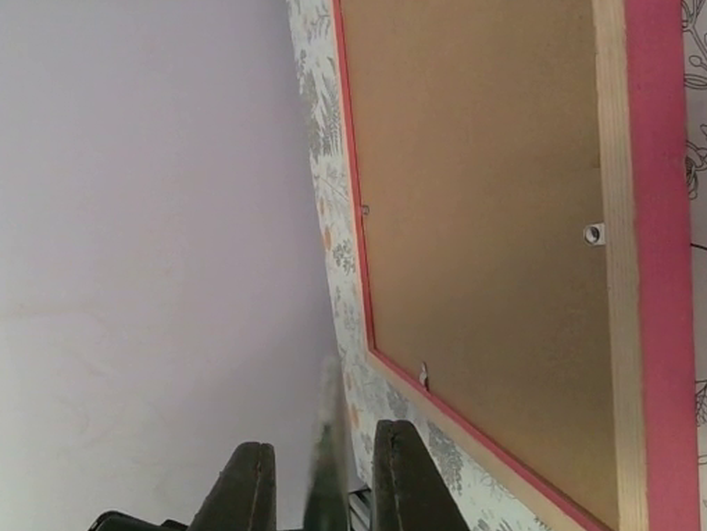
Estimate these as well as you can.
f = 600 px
Does the spot at <406, 214> lie farther from the camera than the spot at <602, 357>? Return a boolean.
=> true
Depth of the spot at <134, 515> minus depth of the spot at <468, 502>, in inches? A rough figure will do.
=> 12 in
What is the distance between the camera and the spot at <375, 506>, in inches? A rough figure will do.
=> 3 in
